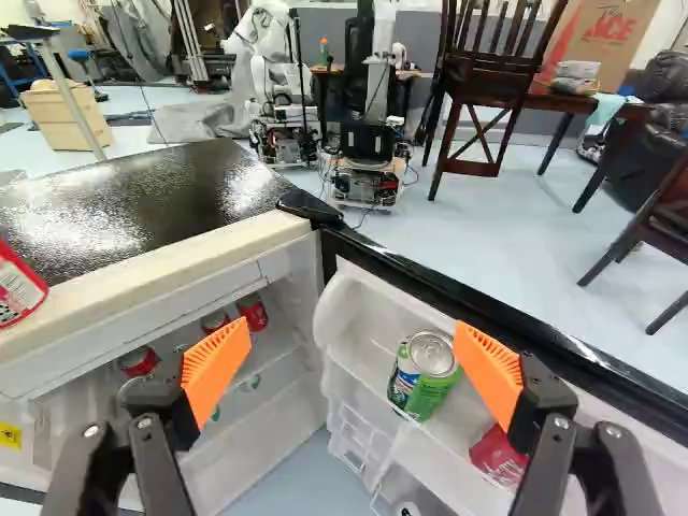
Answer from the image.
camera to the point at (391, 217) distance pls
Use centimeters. around 182.6 centimeters
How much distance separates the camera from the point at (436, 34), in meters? around 2.579 meters
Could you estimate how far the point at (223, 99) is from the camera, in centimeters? around 383.3 centimeters
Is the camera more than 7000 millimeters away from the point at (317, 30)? nope
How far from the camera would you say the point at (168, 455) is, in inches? around 3.5 inches
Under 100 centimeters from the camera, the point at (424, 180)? nope
